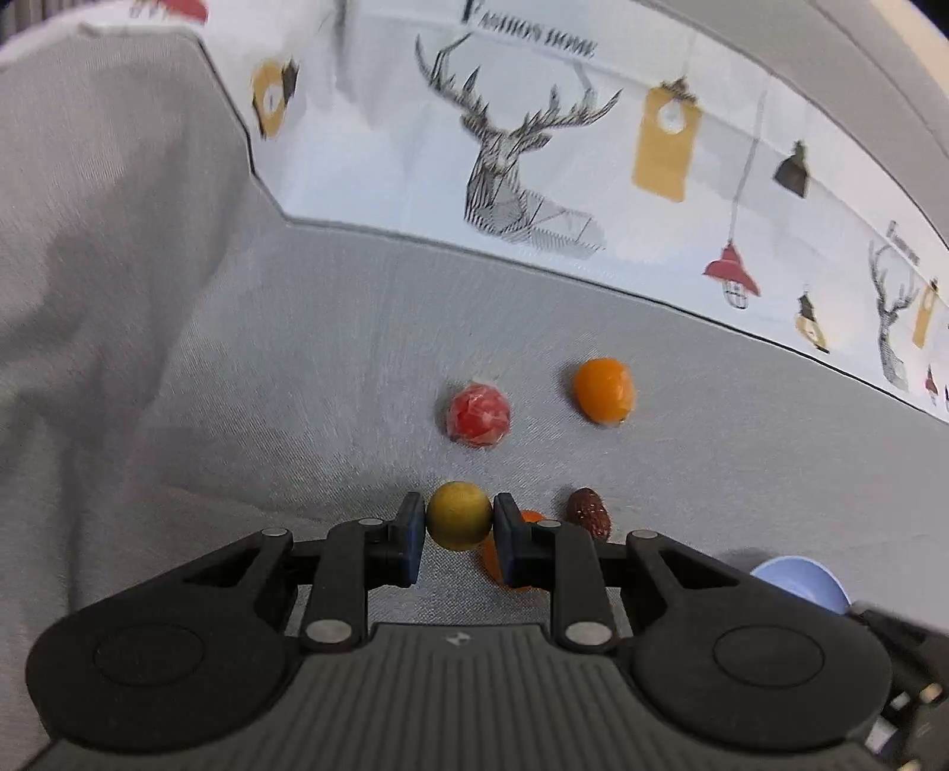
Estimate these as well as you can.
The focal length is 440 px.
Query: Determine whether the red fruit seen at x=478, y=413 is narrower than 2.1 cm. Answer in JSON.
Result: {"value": false}
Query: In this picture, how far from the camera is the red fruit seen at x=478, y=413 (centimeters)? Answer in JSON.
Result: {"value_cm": 21.7}
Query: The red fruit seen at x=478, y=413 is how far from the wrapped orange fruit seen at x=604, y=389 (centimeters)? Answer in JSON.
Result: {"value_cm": 8.0}
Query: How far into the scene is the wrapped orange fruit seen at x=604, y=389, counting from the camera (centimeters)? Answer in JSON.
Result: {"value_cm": 24.6}
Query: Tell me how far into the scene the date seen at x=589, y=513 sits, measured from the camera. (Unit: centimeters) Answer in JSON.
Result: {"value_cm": 21.2}
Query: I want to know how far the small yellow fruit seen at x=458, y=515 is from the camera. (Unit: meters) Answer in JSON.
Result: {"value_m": 0.137}
